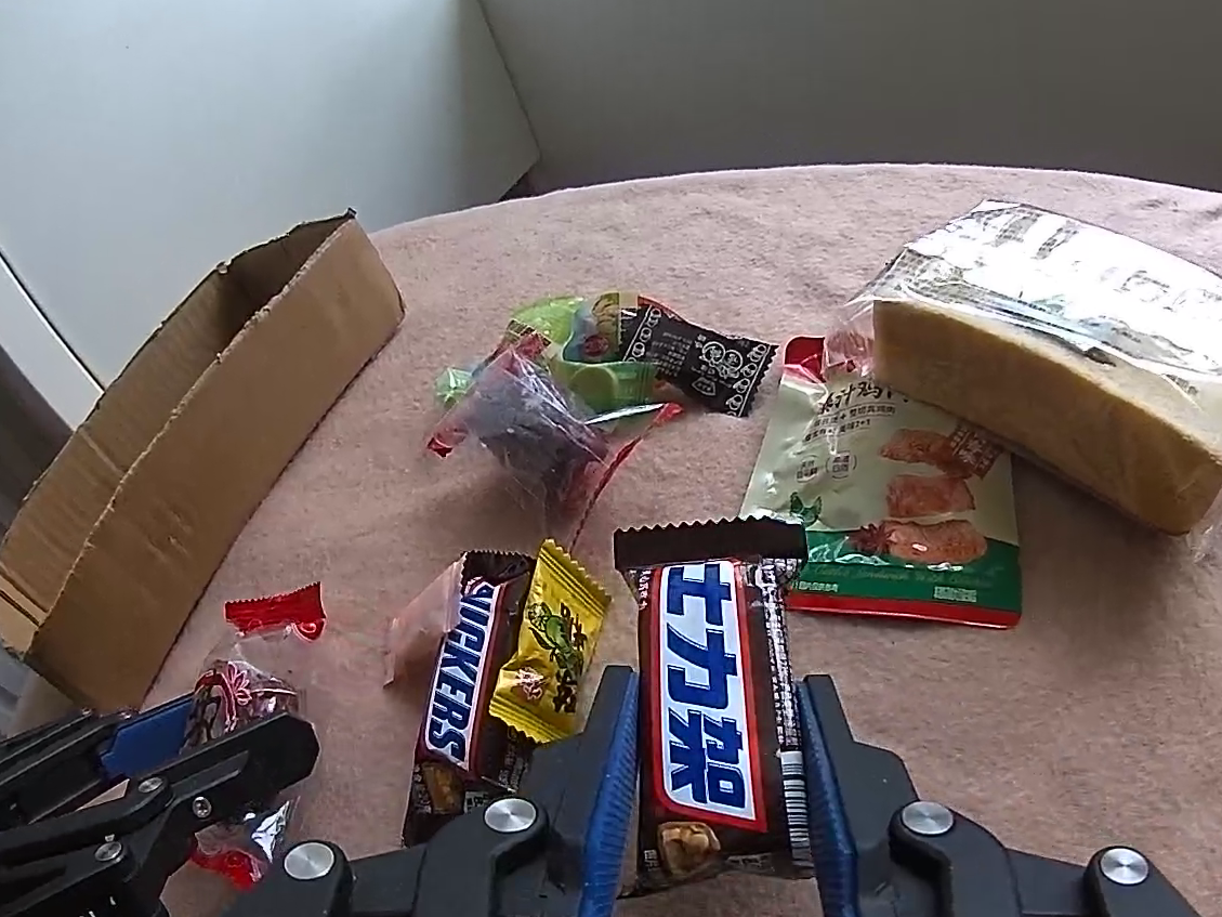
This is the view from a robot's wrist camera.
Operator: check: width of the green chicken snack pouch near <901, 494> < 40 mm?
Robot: no
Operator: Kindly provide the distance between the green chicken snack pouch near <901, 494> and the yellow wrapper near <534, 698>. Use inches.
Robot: approximately 4.1 in
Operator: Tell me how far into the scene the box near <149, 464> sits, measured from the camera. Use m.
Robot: approximately 0.185 m
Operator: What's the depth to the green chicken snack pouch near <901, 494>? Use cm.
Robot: approximately 16.6 cm
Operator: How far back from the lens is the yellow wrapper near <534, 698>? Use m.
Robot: approximately 0.144 m
